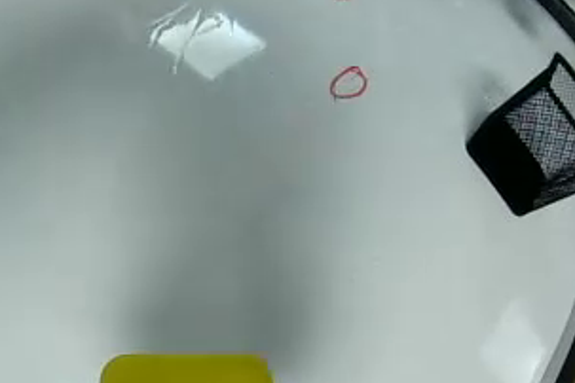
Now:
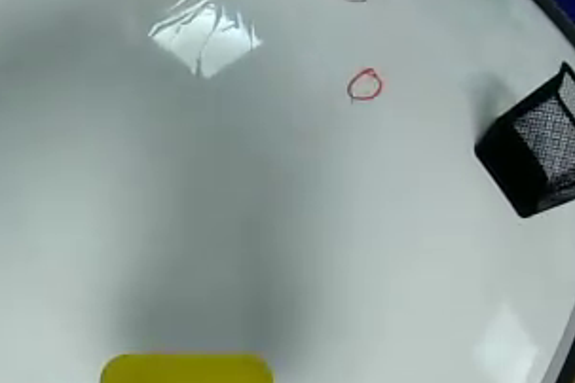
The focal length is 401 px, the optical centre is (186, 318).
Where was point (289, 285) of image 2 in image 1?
[275, 290]
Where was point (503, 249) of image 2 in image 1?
[500, 248]
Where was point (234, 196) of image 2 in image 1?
[218, 201]
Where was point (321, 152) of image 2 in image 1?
[307, 154]
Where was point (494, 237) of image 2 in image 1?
[490, 236]
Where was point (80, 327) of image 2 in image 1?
[66, 336]
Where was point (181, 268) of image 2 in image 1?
[165, 275]
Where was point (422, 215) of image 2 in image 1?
[413, 214]
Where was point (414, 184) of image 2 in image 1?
[405, 184]
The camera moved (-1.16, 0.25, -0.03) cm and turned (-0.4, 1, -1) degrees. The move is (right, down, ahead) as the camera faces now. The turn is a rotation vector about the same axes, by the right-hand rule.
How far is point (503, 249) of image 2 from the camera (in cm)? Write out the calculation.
Same point in image 1: (500, 248)
Lens distortion: too large to triangulate
Depth by eye ≈ 22.2 cm
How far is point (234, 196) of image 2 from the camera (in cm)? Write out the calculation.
Same point in image 1: (218, 201)
Lens distortion: small
Corrected for the turn = (218, 201) rotated by (0.4, -1, 1) degrees = (213, 199)
Parallax in x = 213 − 234 = -21 px
Pixels from centre = 213 − 186 = 27 px
Depth = (focal length × move right − pixels from centre × move ahead) / parallax = (401 × (-1.16) − 27 × (-0.03)) / (-21) = (-465.16 − (-0.81)) / (-21) = -464.35 / (-21) = 22.1 cm
